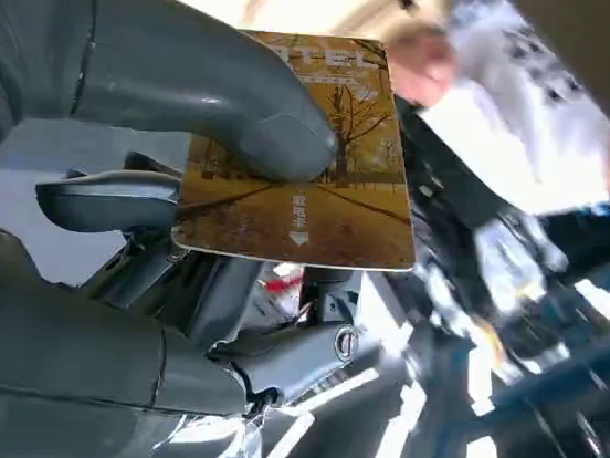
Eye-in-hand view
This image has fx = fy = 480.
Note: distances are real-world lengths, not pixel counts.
If I drew a straight line from point (459, 245) to point (522, 343), how long would it be? Answer: about 0.48 m
Which one is farther, camera-wise: point (288, 21) or point (515, 266)? Answer: point (515, 266)
Give the depth of point (459, 245) relative to the camera. Answer: about 2.08 m
Say how far point (451, 254) is from point (515, 266). Answer: about 0.28 m
what depth is point (451, 254) at Answer: about 2.08 m
